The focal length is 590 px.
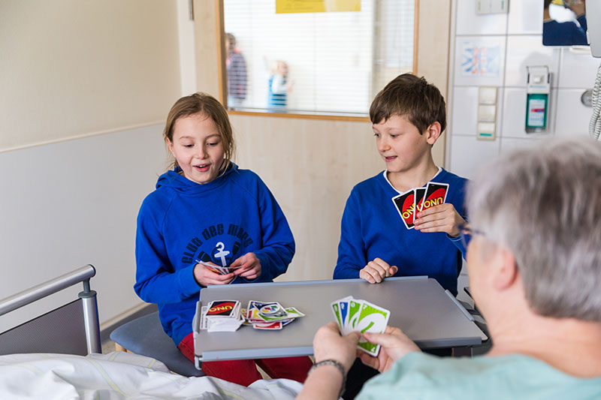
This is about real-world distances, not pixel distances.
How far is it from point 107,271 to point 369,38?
1.97 meters

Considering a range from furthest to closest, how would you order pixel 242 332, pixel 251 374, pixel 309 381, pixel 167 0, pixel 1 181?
pixel 167 0, pixel 1 181, pixel 251 374, pixel 242 332, pixel 309 381

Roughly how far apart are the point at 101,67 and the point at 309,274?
173 centimetres

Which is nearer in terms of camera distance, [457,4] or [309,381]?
[309,381]

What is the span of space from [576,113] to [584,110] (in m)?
0.04

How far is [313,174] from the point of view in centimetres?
357

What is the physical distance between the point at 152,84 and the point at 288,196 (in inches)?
42.2

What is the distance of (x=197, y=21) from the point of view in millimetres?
3664

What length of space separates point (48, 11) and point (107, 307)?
1.61 m

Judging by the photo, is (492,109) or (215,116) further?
(492,109)

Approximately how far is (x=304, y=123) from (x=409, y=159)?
1.47 m

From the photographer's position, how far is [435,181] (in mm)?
2139

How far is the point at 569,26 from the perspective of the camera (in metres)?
2.76

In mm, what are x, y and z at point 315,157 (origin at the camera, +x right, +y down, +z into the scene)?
(88, -252, 3535)

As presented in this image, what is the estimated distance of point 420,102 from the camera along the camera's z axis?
211cm

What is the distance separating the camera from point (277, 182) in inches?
145

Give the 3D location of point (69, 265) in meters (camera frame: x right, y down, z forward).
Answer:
(-1.22, 0.34, 3.10)

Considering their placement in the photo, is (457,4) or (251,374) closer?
(251,374)

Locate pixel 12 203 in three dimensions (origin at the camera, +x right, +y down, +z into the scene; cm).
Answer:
(-136, 1, 279)

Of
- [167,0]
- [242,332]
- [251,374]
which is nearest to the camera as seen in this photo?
[242,332]

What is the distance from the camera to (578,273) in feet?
2.85

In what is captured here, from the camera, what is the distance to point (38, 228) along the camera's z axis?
2.92 m

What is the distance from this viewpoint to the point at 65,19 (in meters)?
2.99
